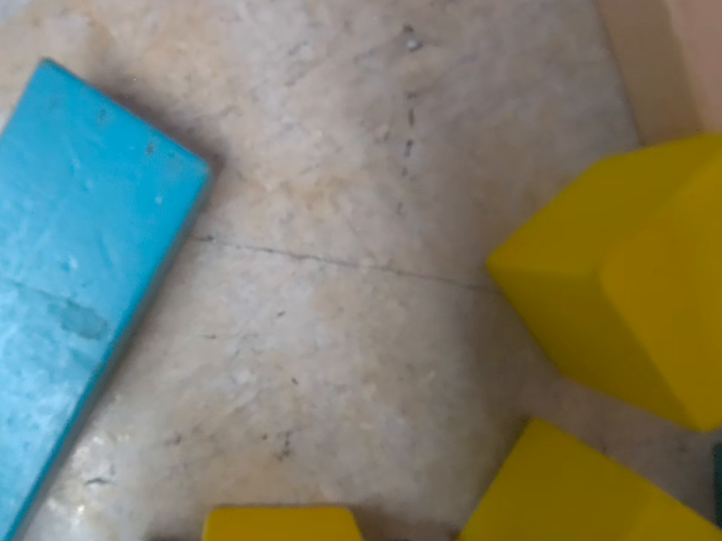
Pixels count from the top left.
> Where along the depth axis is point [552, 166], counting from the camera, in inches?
4.2 inches
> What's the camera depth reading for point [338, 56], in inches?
3.7 inches
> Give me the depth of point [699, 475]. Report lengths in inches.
4.7 inches
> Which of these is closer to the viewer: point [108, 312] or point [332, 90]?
point [108, 312]
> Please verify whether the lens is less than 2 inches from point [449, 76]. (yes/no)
no
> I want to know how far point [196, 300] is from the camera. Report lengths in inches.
3.6 inches
